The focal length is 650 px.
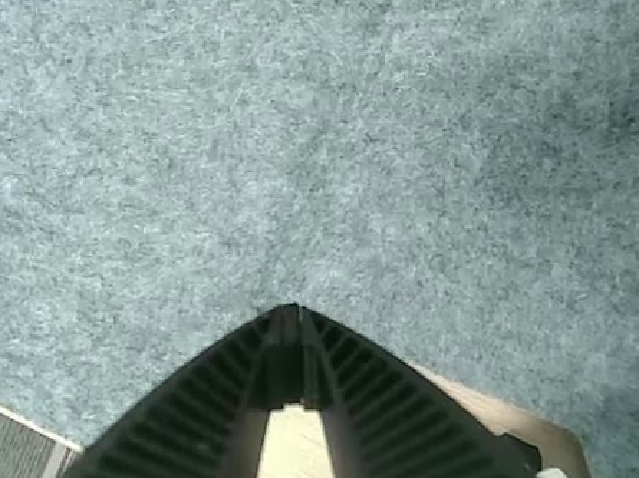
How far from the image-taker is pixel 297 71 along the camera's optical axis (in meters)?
0.220

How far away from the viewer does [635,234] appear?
0.215 m

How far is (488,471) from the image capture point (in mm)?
84

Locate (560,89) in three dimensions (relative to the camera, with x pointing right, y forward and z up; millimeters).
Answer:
(79, 209, 49)

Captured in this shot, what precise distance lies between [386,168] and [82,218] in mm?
114

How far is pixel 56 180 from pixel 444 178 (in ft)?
0.463

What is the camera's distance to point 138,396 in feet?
0.833

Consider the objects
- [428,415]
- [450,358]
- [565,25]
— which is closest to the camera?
[428,415]

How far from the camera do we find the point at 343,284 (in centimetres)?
23.1

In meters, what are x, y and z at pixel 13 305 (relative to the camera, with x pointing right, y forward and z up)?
(-0.118, 0.255, -0.025)

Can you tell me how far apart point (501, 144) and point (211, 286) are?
11.5 centimetres

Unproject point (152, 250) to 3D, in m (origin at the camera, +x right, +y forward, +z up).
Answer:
(-0.061, 0.241, -0.004)

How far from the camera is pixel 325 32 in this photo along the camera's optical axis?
0.216 m

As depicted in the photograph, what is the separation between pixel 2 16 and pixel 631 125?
220mm

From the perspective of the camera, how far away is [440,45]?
8.31 inches

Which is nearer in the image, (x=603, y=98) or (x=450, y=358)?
(x=603, y=98)

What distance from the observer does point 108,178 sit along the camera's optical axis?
0.238 meters

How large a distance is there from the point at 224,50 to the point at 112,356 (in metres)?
0.123

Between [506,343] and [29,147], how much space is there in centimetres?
18.6

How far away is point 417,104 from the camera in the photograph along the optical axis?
216 millimetres

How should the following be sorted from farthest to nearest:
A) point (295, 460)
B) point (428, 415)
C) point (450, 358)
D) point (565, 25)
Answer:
point (295, 460), point (450, 358), point (565, 25), point (428, 415)

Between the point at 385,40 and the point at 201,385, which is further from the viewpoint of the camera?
the point at 385,40

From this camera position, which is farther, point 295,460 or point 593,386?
point 295,460
